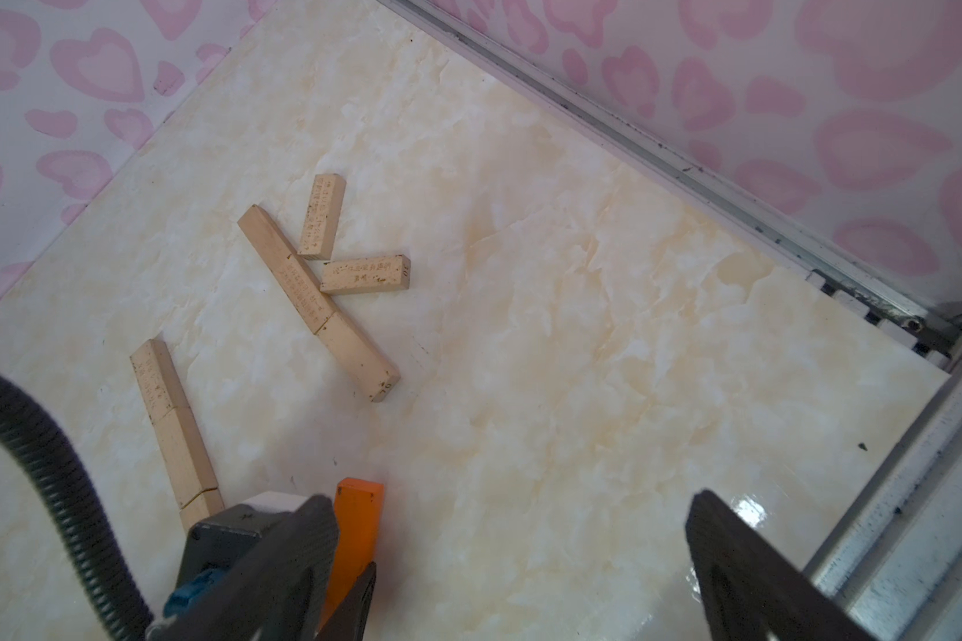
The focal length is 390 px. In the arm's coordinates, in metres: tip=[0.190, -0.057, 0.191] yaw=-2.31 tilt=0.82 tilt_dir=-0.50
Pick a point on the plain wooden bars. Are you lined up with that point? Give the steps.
Plain wooden bars: pixel (178, 422)
Going straight down, the gripper lands at: (575, 466)
Gap right in the picture ≈ -0.329 m
Gap up in the picture ≈ 0.027 m
Picture right, in the arm's axes = (cos(yaw), sin(yaw)) = (cos(-2.31), sin(-2.31)) = (-0.674, -0.739)
Picture up, in the arm's axes = (-sin(yaw), cos(yaw)) = (0.739, -0.674)
Move = gap right · picture right + gap up · picture up = -0.329 · (-0.674, -0.739) + 0.027 · (0.739, -0.674) = (0.242, 0.225) m
New position = tip + move = (0.190, -0.057) + (0.242, 0.225) = (0.432, 0.168) m
Distance to move = √(0.242² + 0.225²) = 0.330 m
Lined up (within 0.02 m)? 0.330 ≥ 0.02, so no
